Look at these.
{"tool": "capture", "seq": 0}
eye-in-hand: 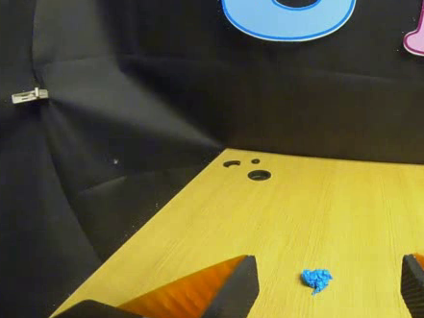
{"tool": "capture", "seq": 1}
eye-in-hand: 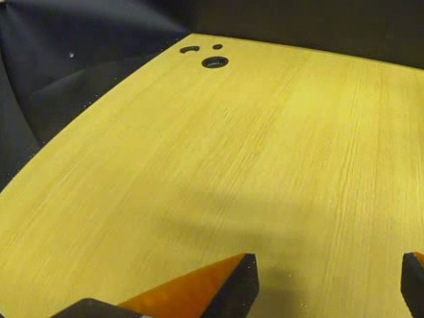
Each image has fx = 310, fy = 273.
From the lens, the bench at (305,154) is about 14.8 inches away.
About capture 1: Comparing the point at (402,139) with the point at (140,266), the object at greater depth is the point at (402,139).
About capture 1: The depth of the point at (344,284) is 9.5 inches.
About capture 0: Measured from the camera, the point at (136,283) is 16.0 inches away.
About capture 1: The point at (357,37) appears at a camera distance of 19.2 inches.
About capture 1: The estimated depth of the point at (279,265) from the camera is 10.6 inches.
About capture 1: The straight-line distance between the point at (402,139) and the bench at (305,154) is 5.9 inches.
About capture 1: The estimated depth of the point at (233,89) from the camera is 19.9 inches.
